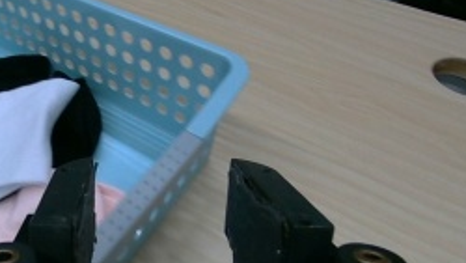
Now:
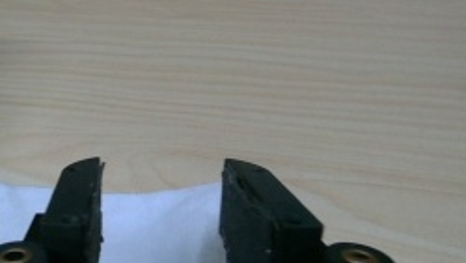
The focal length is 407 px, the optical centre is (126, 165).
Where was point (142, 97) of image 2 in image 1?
out of view
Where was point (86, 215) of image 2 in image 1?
on the gripper
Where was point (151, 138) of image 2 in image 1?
out of view
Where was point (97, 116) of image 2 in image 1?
out of view
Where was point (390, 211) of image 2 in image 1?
out of view
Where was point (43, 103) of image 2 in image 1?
hidden
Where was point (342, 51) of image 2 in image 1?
out of view
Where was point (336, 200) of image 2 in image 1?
out of view
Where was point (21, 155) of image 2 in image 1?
out of view
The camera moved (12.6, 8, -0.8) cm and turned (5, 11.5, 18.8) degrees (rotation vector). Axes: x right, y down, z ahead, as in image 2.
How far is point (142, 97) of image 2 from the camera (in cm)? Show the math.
Match in image 1: out of view, so can't triangulate
Estimated depth ≈ 26.2 cm
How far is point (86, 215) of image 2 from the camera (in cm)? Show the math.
Match in image 1: it moves with the camera, so can't triangulate
Estimated depth ≈ 7.6 cm
